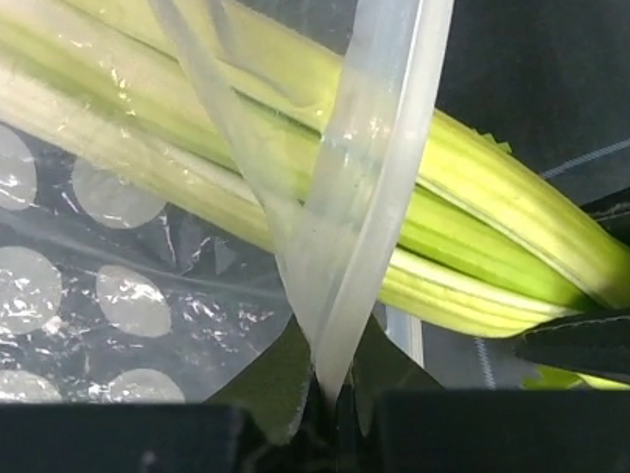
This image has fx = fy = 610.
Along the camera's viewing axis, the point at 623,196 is 13.7 centimetres out.
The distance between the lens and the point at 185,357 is 22.6 centimetres.
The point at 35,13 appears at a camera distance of 13.6 centimetres.
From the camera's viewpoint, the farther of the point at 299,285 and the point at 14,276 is the point at 14,276.
